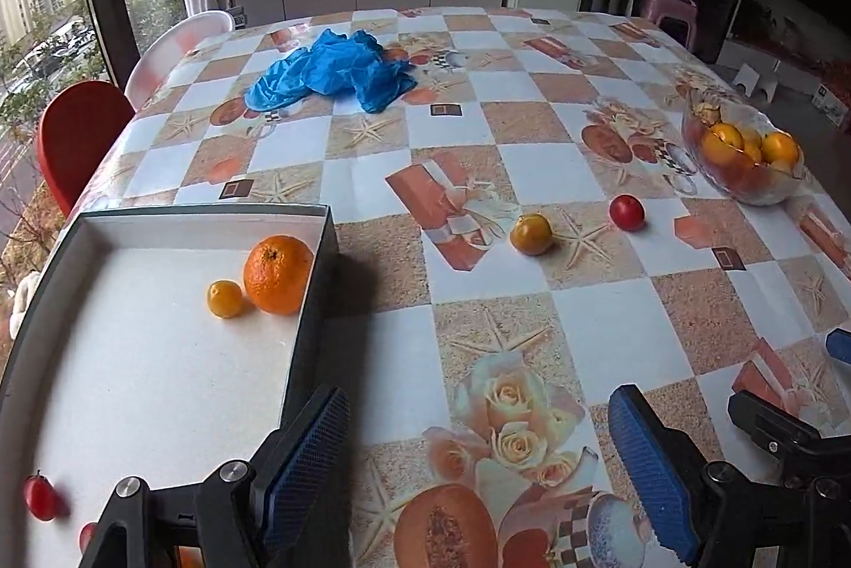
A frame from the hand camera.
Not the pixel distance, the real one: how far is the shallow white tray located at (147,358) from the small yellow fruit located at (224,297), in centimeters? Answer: 6.4 cm.
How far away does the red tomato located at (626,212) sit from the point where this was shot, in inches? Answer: 9.4 in.
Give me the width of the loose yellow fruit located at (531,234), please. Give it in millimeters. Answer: 24 mm.
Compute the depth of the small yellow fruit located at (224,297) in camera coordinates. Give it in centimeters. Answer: 17.6 cm.
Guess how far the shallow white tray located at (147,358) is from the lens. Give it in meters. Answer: 0.164 m.
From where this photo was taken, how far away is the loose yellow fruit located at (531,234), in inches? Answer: 8.6 in.
